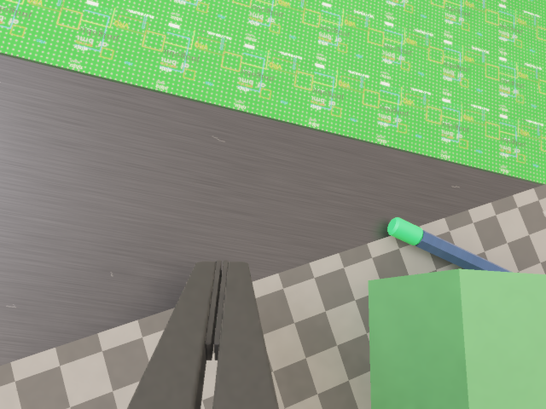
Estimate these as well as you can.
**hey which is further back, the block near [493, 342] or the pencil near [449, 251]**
pencil

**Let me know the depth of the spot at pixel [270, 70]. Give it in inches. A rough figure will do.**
43

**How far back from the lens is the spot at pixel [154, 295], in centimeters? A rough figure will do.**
16

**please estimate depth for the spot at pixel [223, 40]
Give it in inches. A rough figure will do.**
43

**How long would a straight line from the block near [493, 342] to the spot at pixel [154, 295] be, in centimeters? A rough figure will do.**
11

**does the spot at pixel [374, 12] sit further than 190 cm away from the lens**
no

